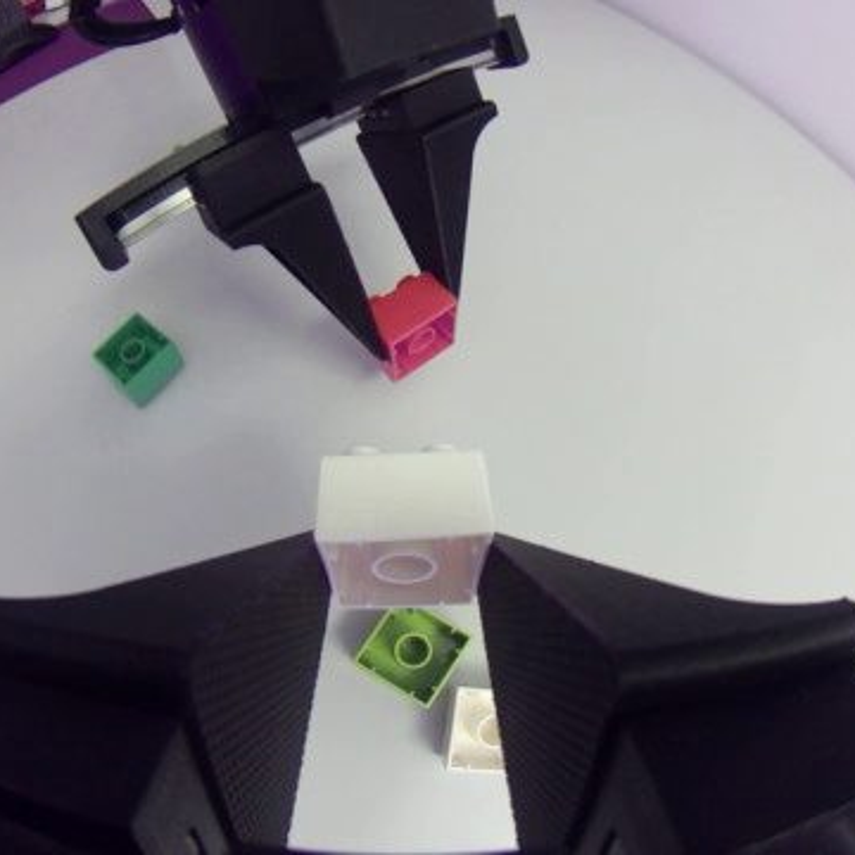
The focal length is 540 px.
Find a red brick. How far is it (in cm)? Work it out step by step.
Pixel: (414, 321)
Endpoints: (381, 341), (454, 297)
Apparent size = √((454 − 381)² + (341 − 297)²) = 85 px
Real size ≈ 3.2 cm
Depth = focal length × real size / apparent size = 540 × 3.2 / 85 = 20.3 cm
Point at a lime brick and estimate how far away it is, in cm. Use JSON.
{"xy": [414, 654], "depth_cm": 17.9}
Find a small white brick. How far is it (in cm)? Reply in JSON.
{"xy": [476, 727], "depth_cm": 16.3}
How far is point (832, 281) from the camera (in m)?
0.311
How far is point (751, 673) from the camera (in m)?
0.037
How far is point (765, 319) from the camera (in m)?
0.285
